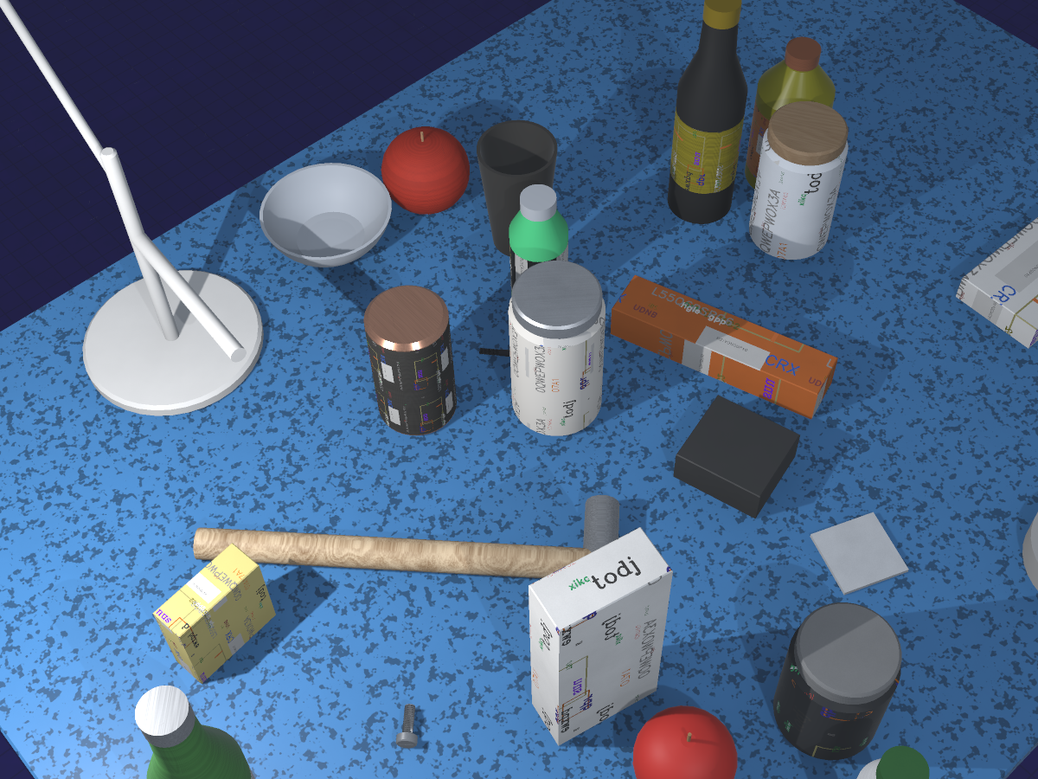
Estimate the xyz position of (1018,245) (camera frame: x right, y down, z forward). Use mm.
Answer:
(441, -127, 1252)

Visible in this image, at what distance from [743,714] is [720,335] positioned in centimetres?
32.3

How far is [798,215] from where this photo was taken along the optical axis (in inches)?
48.41

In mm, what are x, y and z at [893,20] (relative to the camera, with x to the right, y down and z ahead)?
(390, -384, 1475)

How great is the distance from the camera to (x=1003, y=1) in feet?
9.037

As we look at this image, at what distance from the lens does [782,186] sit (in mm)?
1209

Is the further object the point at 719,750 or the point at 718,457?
the point at 718,457

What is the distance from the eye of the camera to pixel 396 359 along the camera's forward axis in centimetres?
109.1

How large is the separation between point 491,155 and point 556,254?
0.123 metres

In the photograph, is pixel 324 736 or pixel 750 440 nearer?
pixel 324 736

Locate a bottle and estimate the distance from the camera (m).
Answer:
[708, 120], 1.208 m

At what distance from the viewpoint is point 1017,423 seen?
1173 millimetres

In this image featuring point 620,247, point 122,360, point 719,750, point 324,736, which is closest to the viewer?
point 719,750

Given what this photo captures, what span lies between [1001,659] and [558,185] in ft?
1.922

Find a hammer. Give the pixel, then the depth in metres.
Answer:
[414,550], 1.084 metres

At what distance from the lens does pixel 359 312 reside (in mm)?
1257

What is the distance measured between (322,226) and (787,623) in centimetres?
56.2

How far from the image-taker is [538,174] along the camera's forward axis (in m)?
1.198

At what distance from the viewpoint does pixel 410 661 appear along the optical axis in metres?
1.057
